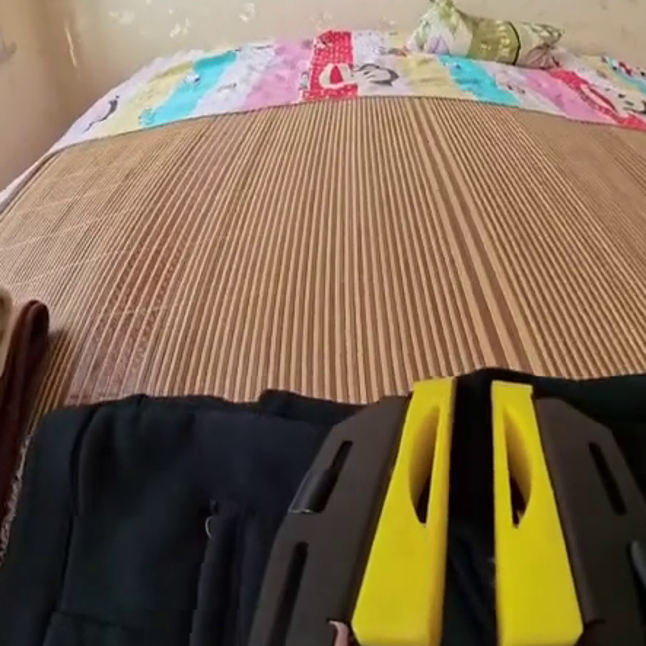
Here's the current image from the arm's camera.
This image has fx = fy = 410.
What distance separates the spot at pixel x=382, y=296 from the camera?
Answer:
38 centimetres.
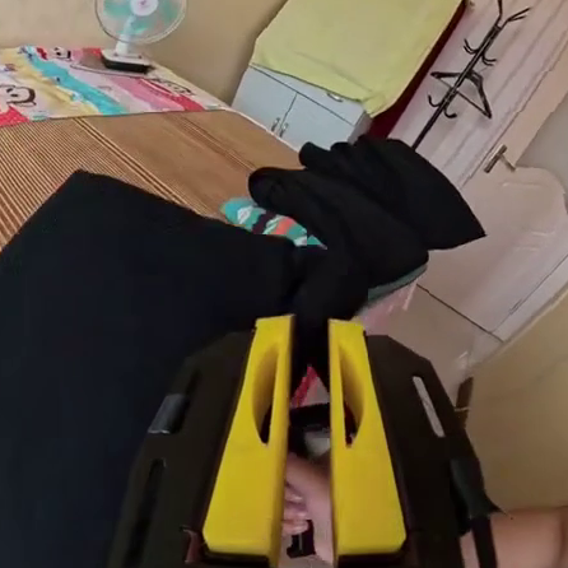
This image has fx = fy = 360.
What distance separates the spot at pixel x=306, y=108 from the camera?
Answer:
229 centimetres.
